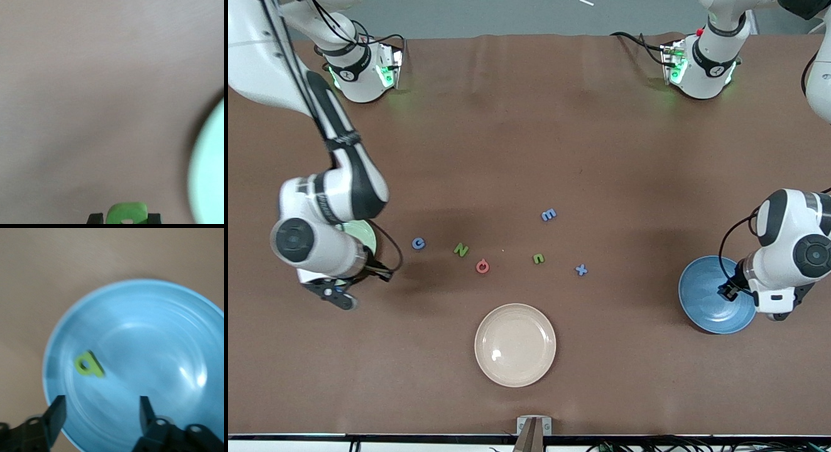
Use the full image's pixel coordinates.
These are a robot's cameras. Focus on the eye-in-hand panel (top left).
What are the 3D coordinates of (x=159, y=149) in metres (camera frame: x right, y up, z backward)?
(0.041, -0.032, -0.241)

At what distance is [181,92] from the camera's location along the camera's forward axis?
0.757 feet

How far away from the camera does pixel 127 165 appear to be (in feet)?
0.80

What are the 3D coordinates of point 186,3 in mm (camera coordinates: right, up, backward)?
(58, 84, -218)

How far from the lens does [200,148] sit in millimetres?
213

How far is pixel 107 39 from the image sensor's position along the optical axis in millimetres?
227

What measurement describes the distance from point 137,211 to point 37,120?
0.431 feet

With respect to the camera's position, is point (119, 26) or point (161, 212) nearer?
point (119, 26)

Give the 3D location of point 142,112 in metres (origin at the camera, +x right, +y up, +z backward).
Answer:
(0.025, 0.000, -0.236)

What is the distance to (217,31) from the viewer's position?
220mm

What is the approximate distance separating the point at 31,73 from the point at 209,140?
151mm

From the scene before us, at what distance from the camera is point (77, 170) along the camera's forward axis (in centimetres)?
24.9

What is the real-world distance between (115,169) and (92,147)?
2.8cm

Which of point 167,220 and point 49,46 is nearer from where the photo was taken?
point 49,46

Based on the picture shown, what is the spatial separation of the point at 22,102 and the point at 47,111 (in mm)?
21

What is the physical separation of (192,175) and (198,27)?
11.7cm

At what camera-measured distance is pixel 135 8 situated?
22.2 cm

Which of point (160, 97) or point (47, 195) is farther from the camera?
point (47, 195)

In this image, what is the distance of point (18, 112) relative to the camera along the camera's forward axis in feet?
0.80

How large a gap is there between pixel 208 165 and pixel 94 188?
0.10 metres

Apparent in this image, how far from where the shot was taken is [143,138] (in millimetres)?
240
